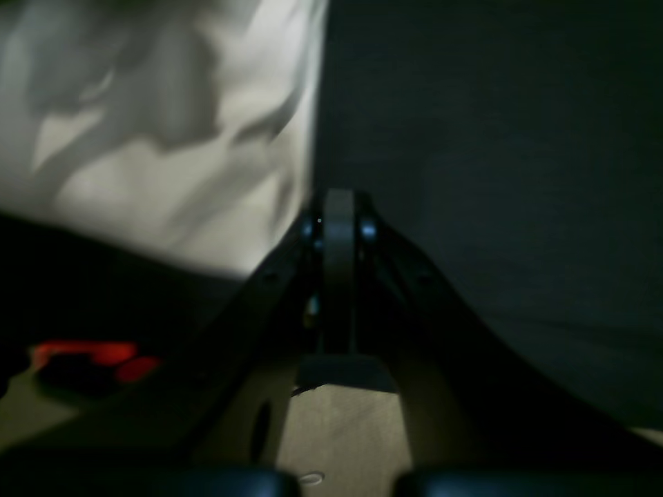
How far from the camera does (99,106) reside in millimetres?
200

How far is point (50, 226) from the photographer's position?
0.222m

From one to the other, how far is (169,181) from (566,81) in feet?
0.664

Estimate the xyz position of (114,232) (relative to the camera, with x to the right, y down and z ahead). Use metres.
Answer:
(-0.122, -0.009, 0.217)

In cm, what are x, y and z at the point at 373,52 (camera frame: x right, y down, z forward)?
(2.0, -9.3, 17.8)

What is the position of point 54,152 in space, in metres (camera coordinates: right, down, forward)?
(-0.150, -0.052, 0.209)

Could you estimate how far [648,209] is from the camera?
0.180m

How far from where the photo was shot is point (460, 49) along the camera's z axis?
0.566 ft

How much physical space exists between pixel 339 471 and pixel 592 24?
118.2 cm

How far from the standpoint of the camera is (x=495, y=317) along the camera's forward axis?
203 mm

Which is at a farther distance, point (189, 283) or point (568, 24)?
point (189, 283)

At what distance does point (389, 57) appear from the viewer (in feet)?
0.582

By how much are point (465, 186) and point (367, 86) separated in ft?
0.224

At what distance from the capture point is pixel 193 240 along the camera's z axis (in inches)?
8.39

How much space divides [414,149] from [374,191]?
0.028 meters

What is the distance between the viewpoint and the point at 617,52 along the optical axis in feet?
0.541

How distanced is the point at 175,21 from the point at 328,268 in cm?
16.6

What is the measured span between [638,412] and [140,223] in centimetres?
30.0

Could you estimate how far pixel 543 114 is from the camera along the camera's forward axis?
17.5 centimetres
